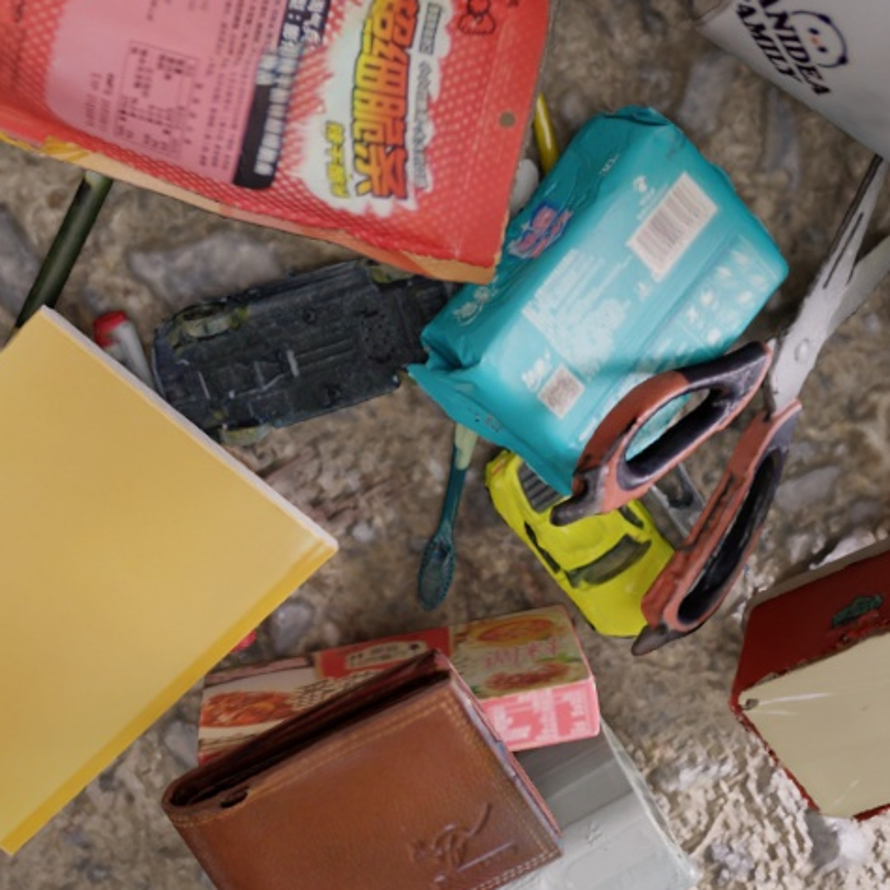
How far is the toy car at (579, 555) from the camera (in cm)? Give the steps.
Opposite edges: (498, 453), (643, 629)
True size across the view ≈ 9.2 cm
Size in pixels = sqrt((643 - 498)^2 + (629 - 453)^2) = 228 px
Focal length ≈ 1720 px
Distance = focal length * true size / size in pixels = 1720 * 9.2 / 228 = 69.4 cm
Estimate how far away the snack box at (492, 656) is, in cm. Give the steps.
Opposite edges: (198, 742), (591, 669)
True size across the view ≈ 15.8 cm
Size in pixels = sqrt((591 - 198)^2 + (742 - 669)^2) = 400 px
Distance = focal length * true size / size in pixels = 1720 * 15.8 / 400 = 67.9 cm
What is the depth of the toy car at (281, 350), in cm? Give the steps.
Opposite edges: (155, 387), (448, 299)
True size across the view ≈ 11.6 cm
Size in pixels = sqrt((448 - 155)^2 + (387 - 299)^2) = 306 px
Distance = focal length * true size / size in pixels = 1720 * 11.6 / 306 = 65.2 cm
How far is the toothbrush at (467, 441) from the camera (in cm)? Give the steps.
Opposite edges: (524, 159), (427, 610)
True size across the view ≈ 17.9 cm
Size in pixels = sqrt((524 - 427)^2 + (610 - 159)^2) = 461 px
Distance = focal length * true size / size in pixels = 1720 * 17.9 / 461 = 66.8 cm
